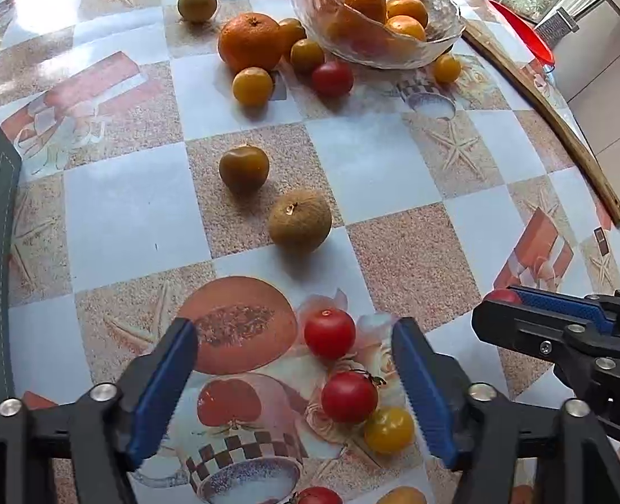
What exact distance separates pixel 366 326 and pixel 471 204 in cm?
10.5

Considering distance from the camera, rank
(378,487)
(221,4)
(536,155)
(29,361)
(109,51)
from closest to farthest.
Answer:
(29,361) → (378,487) → (109,51) → (221,4) → (536,155)

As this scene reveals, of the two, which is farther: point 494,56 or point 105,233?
point 494,56

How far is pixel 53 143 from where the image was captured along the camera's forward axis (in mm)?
141

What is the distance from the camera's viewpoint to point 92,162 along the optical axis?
0.476 feet

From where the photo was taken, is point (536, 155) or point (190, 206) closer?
point (190, 206)

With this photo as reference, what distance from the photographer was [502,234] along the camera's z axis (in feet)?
0.65

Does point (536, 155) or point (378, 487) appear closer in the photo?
point (378, 487)

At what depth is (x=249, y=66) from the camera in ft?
0.56

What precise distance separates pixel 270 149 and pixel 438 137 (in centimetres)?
11.3

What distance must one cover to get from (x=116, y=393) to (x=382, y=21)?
215 mm

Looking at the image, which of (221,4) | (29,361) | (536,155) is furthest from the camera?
(536,155)

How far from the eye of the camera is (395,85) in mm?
214

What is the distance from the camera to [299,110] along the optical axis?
0.18 metres

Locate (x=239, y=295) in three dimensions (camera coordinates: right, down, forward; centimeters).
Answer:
(-3.1, 1.9, 14.7)

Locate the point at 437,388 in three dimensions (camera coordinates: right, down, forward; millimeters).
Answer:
(30, 33, 75)

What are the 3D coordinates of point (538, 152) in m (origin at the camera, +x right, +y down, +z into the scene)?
(0.196, -0.081, 0.240)

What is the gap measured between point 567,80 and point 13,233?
1.83m

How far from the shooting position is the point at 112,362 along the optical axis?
0.12 m

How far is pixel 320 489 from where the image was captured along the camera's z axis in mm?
123

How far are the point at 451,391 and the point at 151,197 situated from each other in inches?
5.68

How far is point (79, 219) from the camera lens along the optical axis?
0.14 metres

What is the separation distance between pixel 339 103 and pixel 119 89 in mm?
131
